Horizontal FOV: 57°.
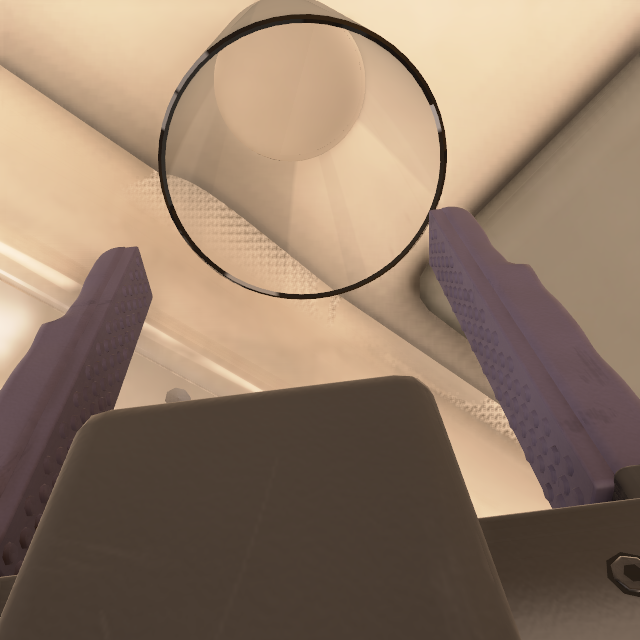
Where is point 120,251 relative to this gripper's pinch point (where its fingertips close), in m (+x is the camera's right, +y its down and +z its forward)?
(-0.045, 0.000, -0.009)

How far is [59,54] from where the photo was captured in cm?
25.2

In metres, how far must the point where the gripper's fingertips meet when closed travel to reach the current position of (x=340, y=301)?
0.148

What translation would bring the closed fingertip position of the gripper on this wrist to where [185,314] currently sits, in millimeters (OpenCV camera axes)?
(-37, 17, 35)

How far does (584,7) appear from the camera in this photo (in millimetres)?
257

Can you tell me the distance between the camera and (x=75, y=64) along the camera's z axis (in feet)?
0.836

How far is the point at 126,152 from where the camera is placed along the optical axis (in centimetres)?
26.9

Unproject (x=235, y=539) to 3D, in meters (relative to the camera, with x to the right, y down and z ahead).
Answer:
(-0.006, 0.014, 0.038)

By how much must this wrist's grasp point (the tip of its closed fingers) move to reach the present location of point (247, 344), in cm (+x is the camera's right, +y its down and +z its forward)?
(-1.7, 2.8, 4.9)

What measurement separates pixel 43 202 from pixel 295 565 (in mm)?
190

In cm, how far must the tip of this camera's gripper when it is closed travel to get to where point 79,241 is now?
7.4

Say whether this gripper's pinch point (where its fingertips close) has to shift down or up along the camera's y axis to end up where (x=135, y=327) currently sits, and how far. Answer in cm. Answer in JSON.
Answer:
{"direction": "down", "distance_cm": 2.1}

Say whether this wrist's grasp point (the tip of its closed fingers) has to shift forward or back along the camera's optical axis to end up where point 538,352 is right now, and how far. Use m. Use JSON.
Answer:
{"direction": "back", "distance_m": 0.064}

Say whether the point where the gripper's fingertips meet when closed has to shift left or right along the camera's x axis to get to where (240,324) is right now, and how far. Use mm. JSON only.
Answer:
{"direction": "left", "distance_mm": 21}

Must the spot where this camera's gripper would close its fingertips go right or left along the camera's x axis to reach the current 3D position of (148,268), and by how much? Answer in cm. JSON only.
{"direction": "left", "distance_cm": 5.2}

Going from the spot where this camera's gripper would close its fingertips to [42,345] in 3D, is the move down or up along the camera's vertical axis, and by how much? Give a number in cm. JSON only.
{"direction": "down", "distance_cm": 2.4}

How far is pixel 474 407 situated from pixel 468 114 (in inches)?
6.24

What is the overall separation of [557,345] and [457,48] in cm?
20.3

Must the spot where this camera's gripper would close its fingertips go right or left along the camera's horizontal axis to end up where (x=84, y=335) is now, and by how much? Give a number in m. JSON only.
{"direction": "left", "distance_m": 0.041}

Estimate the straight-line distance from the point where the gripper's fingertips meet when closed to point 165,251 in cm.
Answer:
7.7
